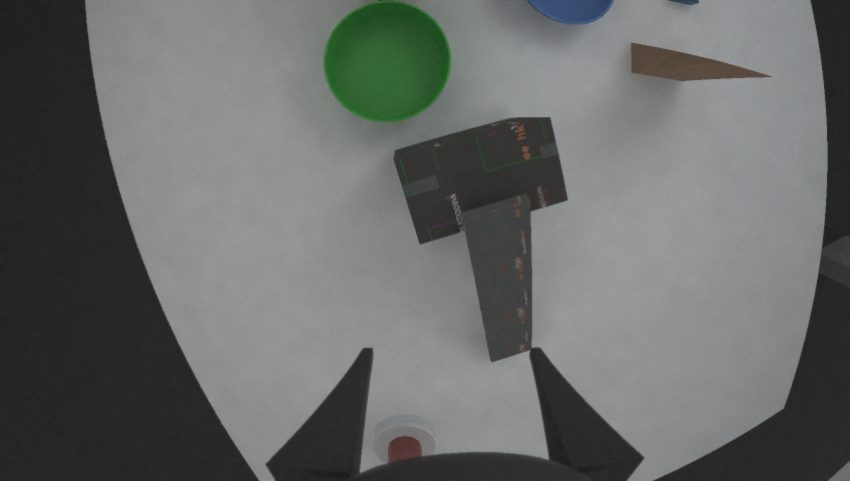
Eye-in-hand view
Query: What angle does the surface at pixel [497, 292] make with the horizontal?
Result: 29°
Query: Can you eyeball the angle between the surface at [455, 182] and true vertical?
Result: 90°
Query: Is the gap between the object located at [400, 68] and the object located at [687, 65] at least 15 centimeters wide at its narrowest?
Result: Yes
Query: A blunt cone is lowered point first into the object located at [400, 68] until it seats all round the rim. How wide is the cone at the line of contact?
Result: 11 centimeters
